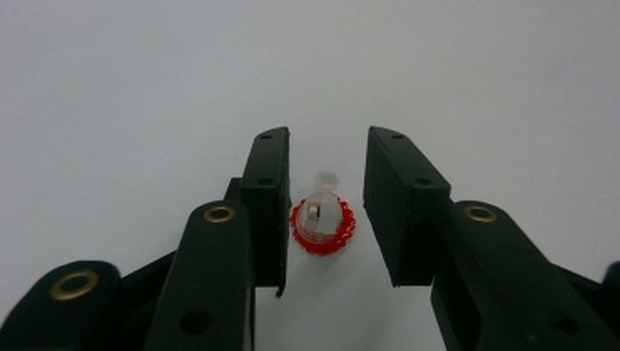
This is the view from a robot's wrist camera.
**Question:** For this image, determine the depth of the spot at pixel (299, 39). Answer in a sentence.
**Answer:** Along the camera's viewing axis, the spot at pixel (299, 39) is 18.3 cm out.

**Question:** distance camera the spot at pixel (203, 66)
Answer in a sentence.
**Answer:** The range from the camera to the spot at pixel (203, 66) is 17.3 cm.

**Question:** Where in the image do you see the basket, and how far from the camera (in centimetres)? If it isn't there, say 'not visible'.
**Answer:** not visible

